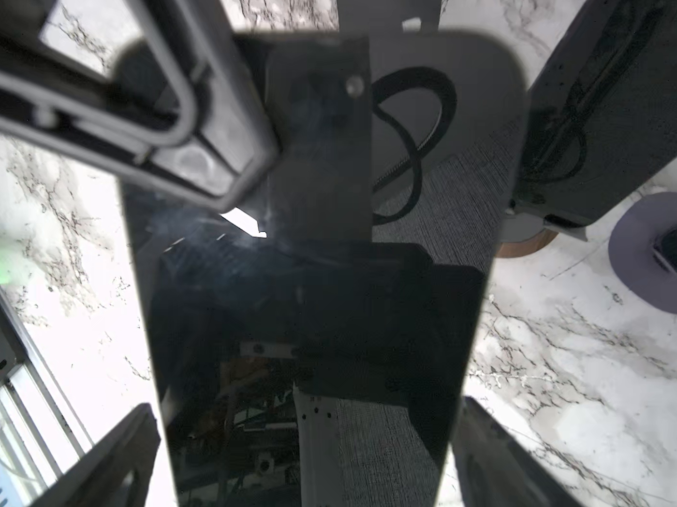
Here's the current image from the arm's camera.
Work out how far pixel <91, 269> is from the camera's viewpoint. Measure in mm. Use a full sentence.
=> From the lens, pixel <91, 269> is about 294 millimetres away.
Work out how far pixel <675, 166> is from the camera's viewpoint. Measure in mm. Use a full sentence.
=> From the lens, pixel <675, 166> is about 290 millimetres away.
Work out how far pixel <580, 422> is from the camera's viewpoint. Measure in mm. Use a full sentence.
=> From the lens, pixel <580, 422> is about 280 millimetres away.
